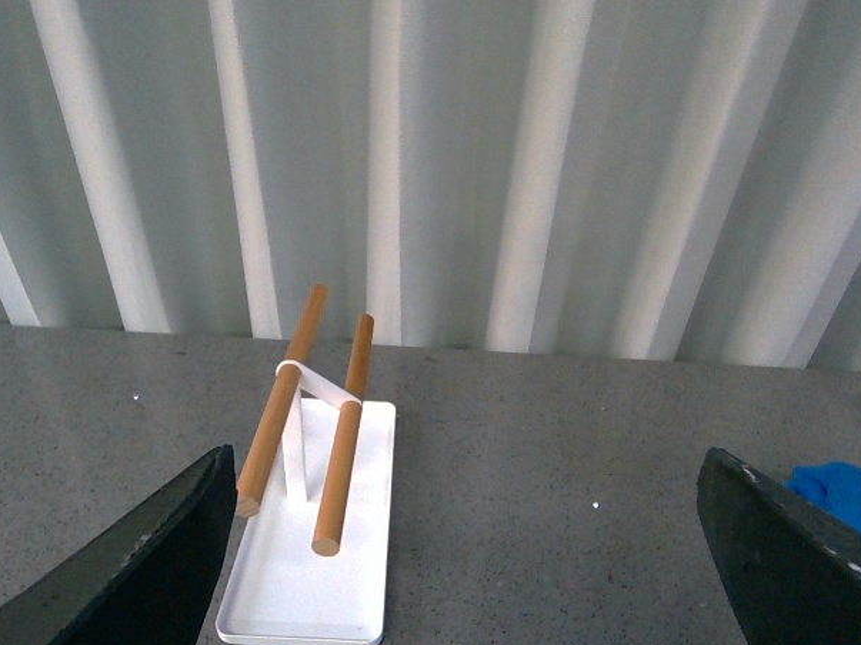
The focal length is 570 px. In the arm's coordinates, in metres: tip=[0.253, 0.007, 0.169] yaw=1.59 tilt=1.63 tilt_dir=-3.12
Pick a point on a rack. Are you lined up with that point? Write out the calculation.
Rack: at (310, 585)
Spot straight below the gripper: below the picture
Error right in the picture: about -0.071 m
Error up in the picture: about 0.204 m
Picture right, in the arm's axes = (cos(yaw), sin(yaw)) = (cos(1.59), sin(1.59)) = (-0.019, 1.000)
Picture up, in the arm's axes = (-sin(yaw), cos(yaw)) = (-1.000, -0.019)
Move = error right * picture right + error up * picture up = -0.071 * (-0.019, 1.000) + 0.204 * (-1.000, -0.019) = (-0.203, -0.075) m
New position = tip + move = (0.253, 0.007) + (-0.203, -0.075) = (0.050, -0.068) m
Length of the move = sqrt((-0.203)^2 + (-0.075)^2) = 0.216 m
Lined up (within 0.02 m)? 0.216 >= 0.02, so no
